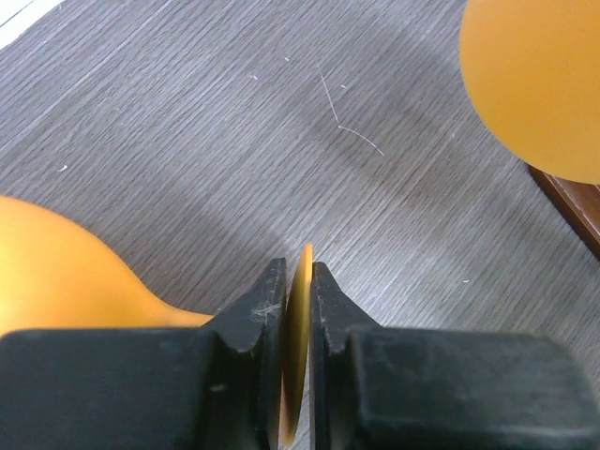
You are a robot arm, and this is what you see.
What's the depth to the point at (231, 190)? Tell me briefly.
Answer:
Roughly 190 mm.
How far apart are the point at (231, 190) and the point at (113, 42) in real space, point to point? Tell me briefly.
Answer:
It comes to 105 mm.
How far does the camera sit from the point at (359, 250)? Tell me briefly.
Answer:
The camera is 190 mm from the point at (359, 250).
